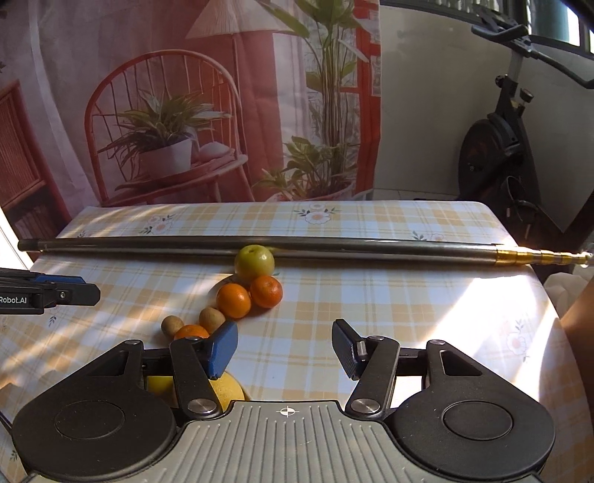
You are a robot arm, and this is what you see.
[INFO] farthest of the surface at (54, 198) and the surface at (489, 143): the surface at (489, 143)
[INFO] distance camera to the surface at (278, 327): 0.285 m
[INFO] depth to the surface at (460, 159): 1.073 m
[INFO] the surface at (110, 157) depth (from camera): 0.566 m
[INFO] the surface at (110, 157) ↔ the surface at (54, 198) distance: 0.199 m
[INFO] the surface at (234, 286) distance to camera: 0.290 m
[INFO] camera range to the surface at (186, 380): 0.068 m
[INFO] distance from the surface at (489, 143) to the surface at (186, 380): 1.220 m
